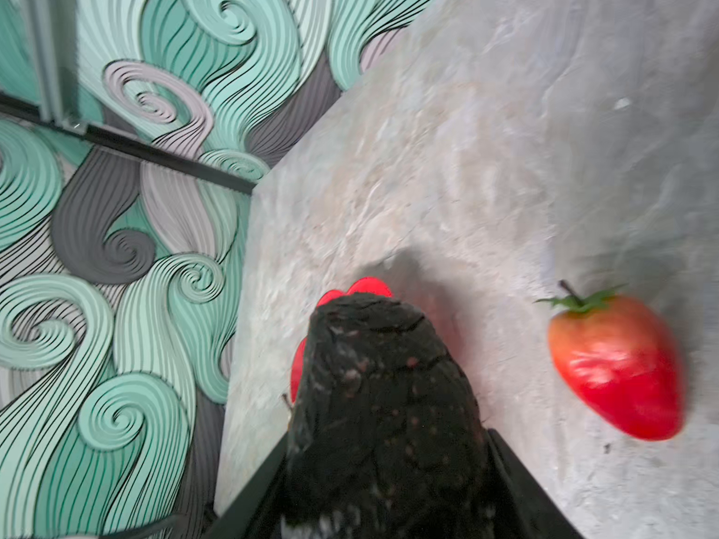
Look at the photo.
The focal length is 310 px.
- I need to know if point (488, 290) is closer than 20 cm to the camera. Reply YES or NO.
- NO.
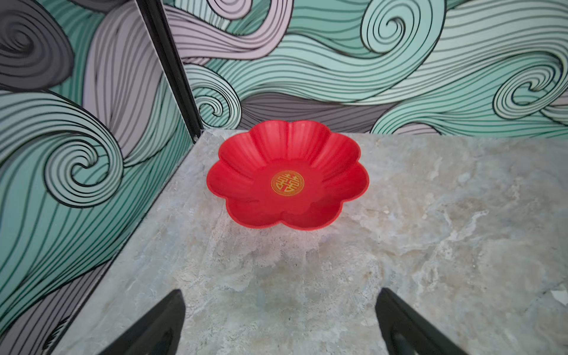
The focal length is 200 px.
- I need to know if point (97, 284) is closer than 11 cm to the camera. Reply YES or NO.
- NO.
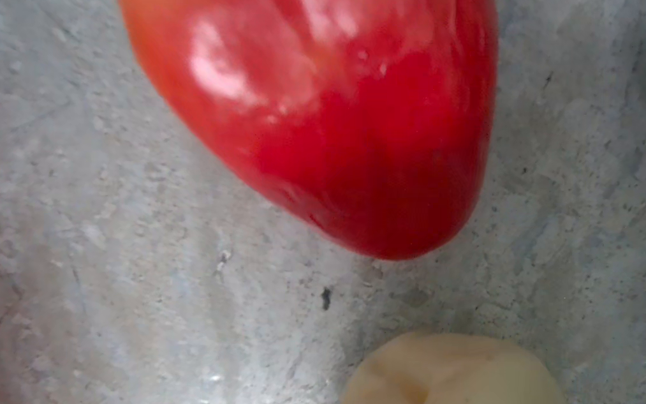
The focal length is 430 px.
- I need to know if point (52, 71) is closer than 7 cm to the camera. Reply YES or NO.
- NO.
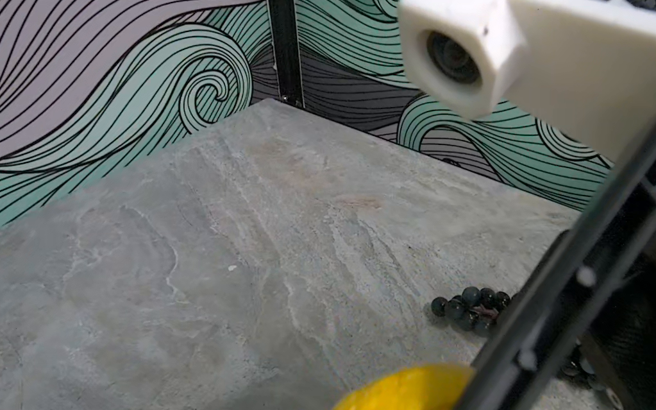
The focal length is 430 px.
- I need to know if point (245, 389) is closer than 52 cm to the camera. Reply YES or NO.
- YES.
